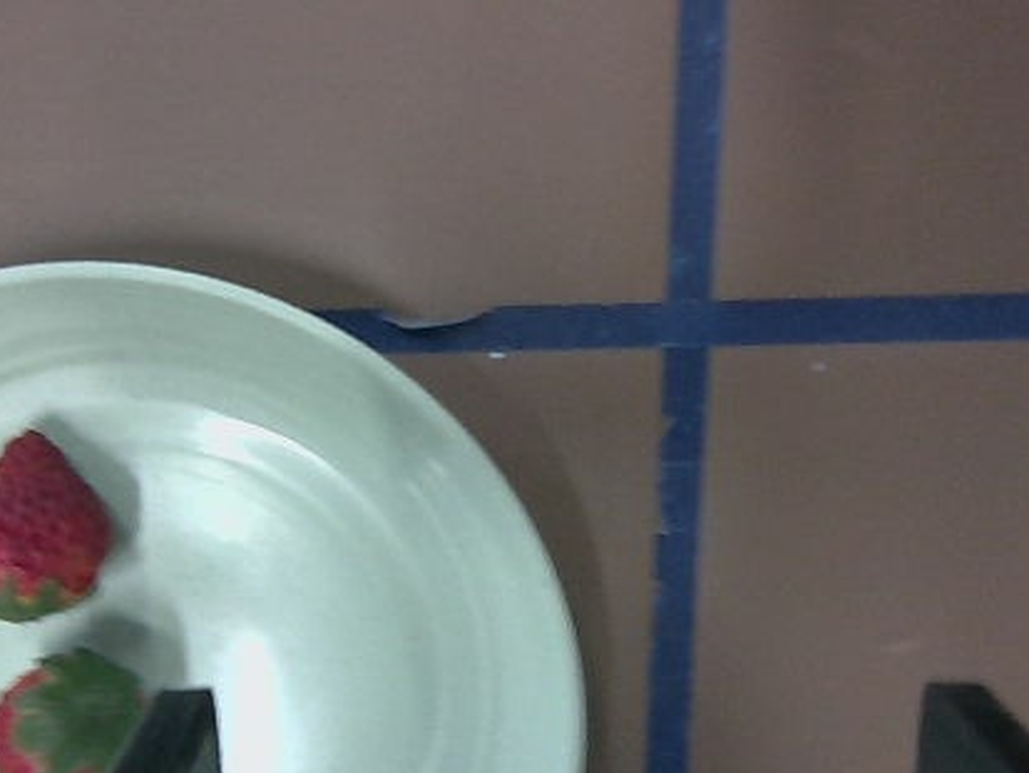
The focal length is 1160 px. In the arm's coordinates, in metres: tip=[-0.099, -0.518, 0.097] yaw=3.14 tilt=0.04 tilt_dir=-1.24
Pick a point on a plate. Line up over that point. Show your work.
Plate: at (326, 560)
Where the gripper would land: (553, 557)
Offset right in the image ≈ -0.048 m
Offset up in the image ≈ -0.002 m
Image right, in the arm's axes = (cos(yaw), sin(yaw)) = (cos(3.14), sin(3.14)) = (-1.000, 0.002)
Image up, in the arm's axes = (-sin(yaw), cos(yaw)) = (-0.002, -1.000)
Move = offset right × image right + offset up × image up = -0.048 × (-1.000, 0.002) + (-0.002) × (-0.002, -1.000) = (0.048, 0.002) m
Target = tip + move = (-0.099, -0.518) + (0.048, 0.002) = (-0.051, -0.516) m
Distance to move = √(0.048² + 0.002²) = 0.048 m
Lined up before the move (within 0.02 m)? 0.048 ≥ 0.02, so no
